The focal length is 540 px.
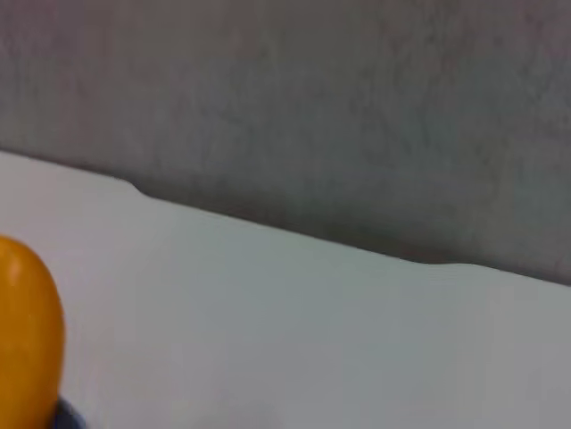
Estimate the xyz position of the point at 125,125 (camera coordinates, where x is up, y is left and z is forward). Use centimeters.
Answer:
(10.4, 19.3, 63.0)

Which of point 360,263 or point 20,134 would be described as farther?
point 20,134

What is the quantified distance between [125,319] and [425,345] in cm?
22.9

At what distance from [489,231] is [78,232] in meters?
0.397

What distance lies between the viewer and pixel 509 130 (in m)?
0.464

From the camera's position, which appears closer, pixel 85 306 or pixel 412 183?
pixel 85 306

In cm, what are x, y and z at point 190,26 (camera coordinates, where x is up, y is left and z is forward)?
(18.5, 9.9, 53.3)

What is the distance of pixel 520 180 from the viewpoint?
481 millimetres

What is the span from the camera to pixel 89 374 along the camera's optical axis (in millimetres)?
362

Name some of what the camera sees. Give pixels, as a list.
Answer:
- banana (28, 340)

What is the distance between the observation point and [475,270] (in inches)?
20.44

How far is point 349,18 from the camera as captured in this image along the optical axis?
1.541 ft

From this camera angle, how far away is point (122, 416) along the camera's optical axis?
1.089ft

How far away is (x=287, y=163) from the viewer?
56.6 cm

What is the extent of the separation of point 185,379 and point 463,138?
31.0cm

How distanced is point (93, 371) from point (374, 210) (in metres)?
0.306

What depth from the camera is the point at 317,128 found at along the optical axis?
0.533 m

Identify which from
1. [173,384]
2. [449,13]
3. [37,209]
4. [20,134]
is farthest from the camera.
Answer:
[20,134]
